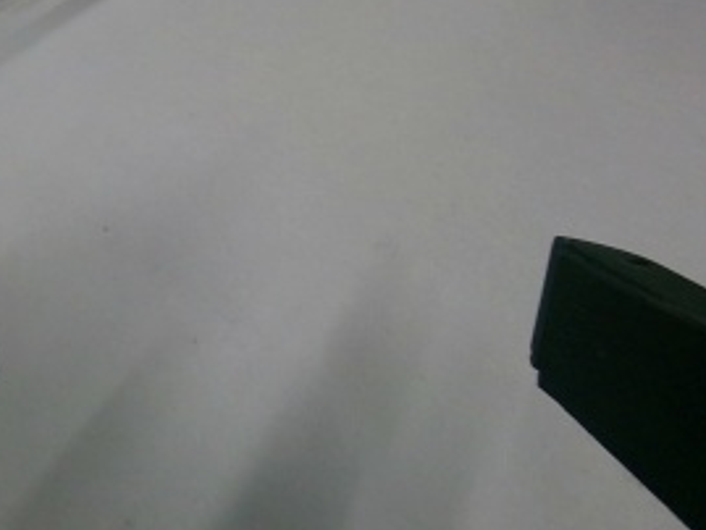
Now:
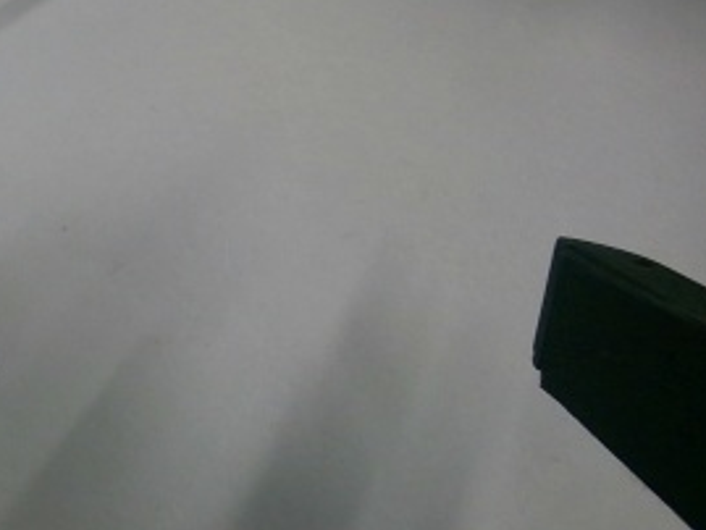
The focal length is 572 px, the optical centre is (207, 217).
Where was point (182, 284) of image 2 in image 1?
[218, 286]
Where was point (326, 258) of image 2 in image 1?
[358, 266]
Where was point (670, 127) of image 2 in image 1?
[700, 150]
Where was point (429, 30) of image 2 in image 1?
[460, 47]
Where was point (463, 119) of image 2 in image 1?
[493, 135]
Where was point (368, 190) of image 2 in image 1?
[399, 202]
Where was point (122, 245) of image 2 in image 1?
[160, 246]
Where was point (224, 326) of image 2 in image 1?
[258, 329]
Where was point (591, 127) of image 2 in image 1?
[621, 147]
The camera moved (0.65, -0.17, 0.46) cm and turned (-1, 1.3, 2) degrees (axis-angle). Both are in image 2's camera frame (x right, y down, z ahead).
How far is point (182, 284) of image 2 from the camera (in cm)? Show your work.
Match in image 1: (218, 286)
Lens distortion: small
Corrected for the turn = (218, 286) rotated by (1, -1.3, -2) degrees = (207, 276)
Parallax in x = 207 − 182 = 25 px
Pixels from centre = 207 − 207 = 0 px
Depth = (focal length × move right − pixels from centre × move ahead) / parallax = (572 × 0.65 − 0 × 0.46) / 25 = (371.8 − 0) / 25 = 371.8 / 25 = 14.9 cm
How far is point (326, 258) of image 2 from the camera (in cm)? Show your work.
Match in image 1: (358, 266)
Lens distortion: small
Corrected for the turn = (358, 266) rotated by (1, -1.3, -2) degrees = (345, 251)
Parallax in x = 345 − 326 = 19 px
Pixels from centre = 345 − 207 = 138 px
Depth = (focal length × move right − pixels from centre × move ahead) / parallax = (572 × 0.65 − 138 × 0.46) / 19 = (371.8 − 63.48) / 19 = 308.32 / 19 = 16.2 cm
